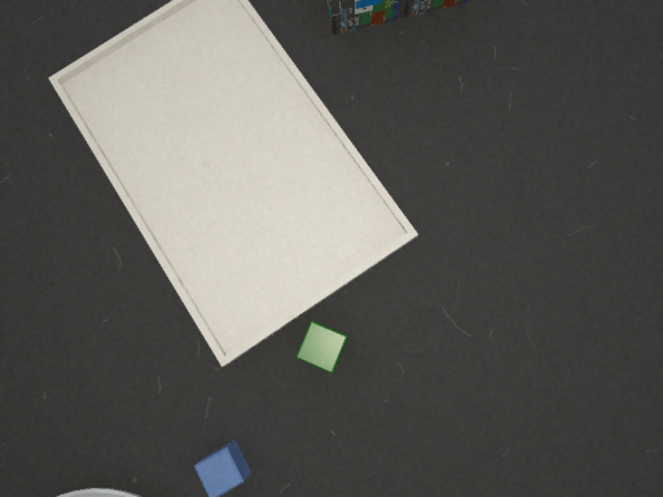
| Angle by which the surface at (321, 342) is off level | 0 deg |
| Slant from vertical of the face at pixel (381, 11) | 0 deg |
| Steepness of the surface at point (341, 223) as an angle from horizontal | 0 deg |
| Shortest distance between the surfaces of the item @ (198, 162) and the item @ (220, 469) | 0.055 m |
